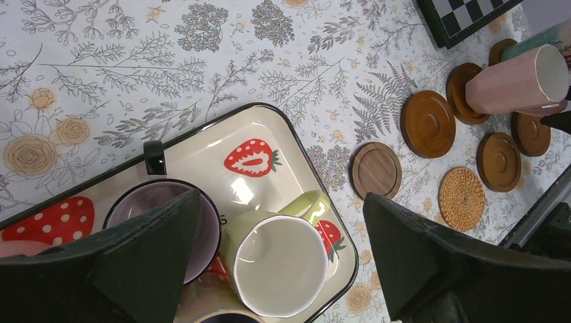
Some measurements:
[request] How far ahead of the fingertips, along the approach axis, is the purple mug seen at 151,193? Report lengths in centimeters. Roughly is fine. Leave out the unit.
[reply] 5
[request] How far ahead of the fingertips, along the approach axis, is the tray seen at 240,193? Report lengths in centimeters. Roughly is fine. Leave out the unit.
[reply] 11
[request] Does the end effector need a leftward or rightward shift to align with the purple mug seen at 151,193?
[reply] left
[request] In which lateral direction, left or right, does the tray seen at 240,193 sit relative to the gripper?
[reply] left
